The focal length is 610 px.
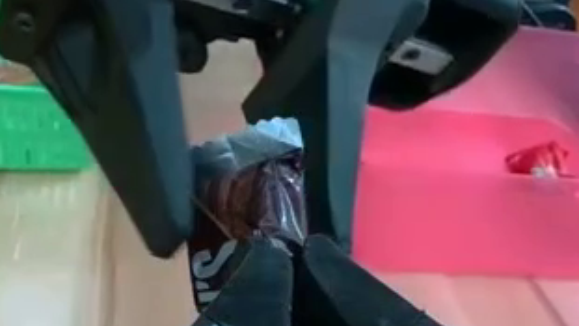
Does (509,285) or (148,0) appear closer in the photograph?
(148,0)

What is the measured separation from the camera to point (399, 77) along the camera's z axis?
216 millimetres

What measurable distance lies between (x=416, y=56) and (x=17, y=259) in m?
0.187

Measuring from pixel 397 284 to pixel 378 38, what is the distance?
16.6 cm

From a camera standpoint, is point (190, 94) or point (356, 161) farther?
point (190, 94)

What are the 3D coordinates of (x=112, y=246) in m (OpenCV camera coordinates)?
(-0.082, 0.039, 0.276)

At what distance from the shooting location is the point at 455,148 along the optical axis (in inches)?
16.25

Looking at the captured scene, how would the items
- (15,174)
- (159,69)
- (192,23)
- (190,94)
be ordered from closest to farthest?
(159,69) → (192,23) → (15,174) → (190,94)

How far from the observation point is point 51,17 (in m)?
0.137

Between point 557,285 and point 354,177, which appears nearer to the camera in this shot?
point 354,177

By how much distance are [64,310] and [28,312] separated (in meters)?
0.014

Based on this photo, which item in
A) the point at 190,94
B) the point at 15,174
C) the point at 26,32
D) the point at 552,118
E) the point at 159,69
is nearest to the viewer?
the point at 159,69

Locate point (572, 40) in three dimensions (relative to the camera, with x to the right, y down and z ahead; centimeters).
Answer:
(19.8, -8.6, 44.0)

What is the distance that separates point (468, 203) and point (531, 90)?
223 mm

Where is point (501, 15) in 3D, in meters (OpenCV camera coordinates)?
(0.061, -0.043, 0.181)

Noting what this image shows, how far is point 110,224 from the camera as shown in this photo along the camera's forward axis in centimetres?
28.9

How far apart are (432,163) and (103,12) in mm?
303

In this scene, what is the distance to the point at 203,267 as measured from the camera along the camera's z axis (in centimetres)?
11.5

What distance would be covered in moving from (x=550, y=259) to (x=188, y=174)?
24.8 centimetres

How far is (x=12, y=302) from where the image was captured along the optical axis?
0.239 m

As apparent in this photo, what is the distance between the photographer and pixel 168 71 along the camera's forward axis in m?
0.120

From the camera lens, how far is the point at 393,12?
0.515 feet

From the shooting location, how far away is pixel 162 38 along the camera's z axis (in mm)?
122
